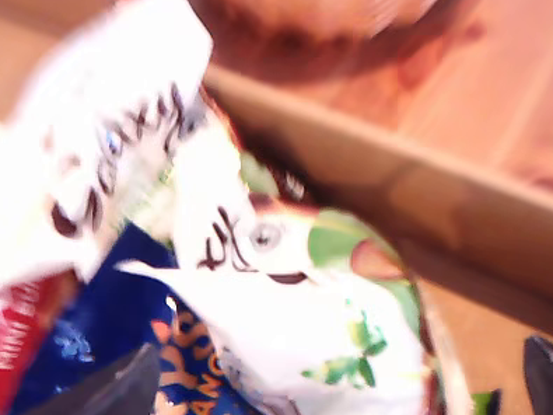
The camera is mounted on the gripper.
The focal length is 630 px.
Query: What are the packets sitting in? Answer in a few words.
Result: A brown cardboard box
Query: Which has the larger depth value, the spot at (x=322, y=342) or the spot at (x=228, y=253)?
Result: Of the spot at (x=322, y=342) and the spot at (x=228, y=253), the more distant from the viewpoint is the spot at (x=228, y=253).
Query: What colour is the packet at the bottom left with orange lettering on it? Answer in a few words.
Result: Dark blue
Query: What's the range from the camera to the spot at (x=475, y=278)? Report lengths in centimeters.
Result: From the viewpoint of this photo, the spot at (x=475, y=278) is 27.2 centimetres away.
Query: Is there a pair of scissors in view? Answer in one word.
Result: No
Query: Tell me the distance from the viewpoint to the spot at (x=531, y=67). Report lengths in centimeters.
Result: The distance from the camera to the spot at (x=531, y=67) is 32.9 centimetres.
